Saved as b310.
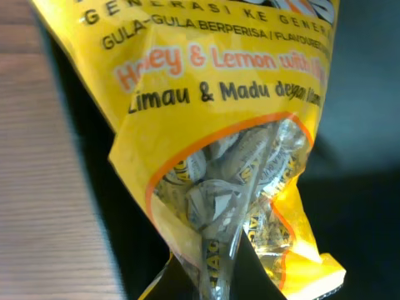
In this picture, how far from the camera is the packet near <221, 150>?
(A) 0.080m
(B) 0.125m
A
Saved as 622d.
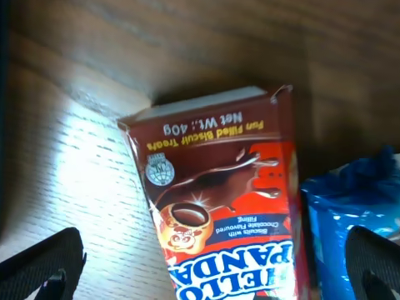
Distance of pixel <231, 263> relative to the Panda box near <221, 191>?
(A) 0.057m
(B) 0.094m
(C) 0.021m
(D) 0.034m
D
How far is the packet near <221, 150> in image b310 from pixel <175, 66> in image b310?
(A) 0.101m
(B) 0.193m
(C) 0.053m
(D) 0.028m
D
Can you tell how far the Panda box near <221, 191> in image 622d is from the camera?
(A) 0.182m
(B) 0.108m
B
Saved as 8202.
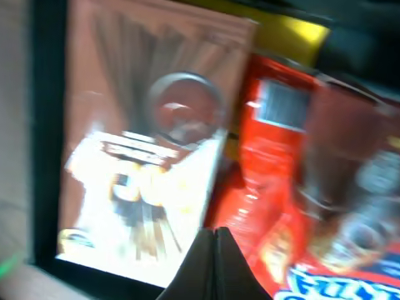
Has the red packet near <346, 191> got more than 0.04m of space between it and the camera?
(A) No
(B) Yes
B
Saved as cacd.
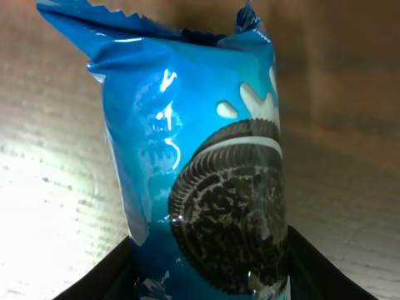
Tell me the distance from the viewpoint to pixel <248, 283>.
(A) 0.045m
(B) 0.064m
B
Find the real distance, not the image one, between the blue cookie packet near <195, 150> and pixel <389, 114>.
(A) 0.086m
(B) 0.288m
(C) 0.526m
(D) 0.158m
A
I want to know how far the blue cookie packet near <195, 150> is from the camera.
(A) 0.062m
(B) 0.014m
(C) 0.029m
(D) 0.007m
A
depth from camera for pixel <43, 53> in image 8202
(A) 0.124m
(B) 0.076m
A
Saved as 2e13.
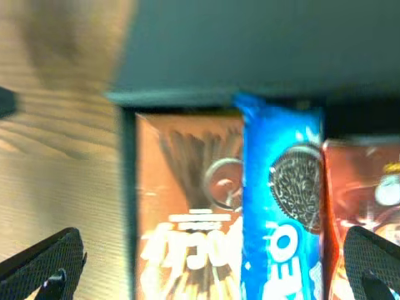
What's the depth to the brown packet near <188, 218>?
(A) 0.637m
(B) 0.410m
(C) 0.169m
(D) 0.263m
C
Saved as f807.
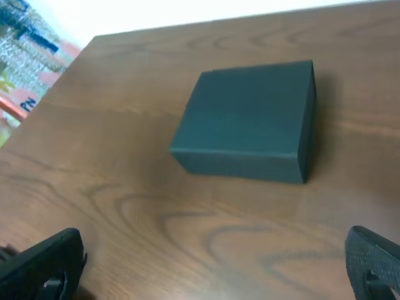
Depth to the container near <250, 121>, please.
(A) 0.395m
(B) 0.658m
A
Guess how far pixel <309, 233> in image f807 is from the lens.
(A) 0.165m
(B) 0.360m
B
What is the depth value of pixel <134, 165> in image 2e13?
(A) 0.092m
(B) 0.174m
B
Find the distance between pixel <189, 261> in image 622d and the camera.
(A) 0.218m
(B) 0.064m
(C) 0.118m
C
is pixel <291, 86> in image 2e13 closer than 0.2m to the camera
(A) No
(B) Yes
B
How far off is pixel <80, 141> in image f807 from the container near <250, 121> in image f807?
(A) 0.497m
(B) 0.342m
A
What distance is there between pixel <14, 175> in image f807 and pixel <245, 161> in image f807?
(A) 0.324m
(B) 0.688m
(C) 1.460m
B
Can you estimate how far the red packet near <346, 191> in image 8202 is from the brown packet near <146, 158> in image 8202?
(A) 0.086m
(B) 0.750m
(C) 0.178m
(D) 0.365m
A
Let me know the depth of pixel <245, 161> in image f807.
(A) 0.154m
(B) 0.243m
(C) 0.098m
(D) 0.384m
D
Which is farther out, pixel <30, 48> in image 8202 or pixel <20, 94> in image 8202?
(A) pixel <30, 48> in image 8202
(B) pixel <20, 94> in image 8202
B
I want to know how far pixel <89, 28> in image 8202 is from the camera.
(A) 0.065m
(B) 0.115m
B
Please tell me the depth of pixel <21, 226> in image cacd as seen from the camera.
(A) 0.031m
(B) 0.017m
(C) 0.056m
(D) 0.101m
D
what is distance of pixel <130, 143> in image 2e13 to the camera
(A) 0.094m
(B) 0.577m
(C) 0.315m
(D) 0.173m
D
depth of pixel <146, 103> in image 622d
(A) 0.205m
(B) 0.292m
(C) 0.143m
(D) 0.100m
C
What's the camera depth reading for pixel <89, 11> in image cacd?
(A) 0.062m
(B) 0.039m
A
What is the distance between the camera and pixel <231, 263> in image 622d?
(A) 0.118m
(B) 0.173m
A
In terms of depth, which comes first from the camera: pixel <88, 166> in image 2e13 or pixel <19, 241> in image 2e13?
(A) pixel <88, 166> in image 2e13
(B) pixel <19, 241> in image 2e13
A
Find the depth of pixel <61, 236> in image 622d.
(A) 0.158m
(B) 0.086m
B
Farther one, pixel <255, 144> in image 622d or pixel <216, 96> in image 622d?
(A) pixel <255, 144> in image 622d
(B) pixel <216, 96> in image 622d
B
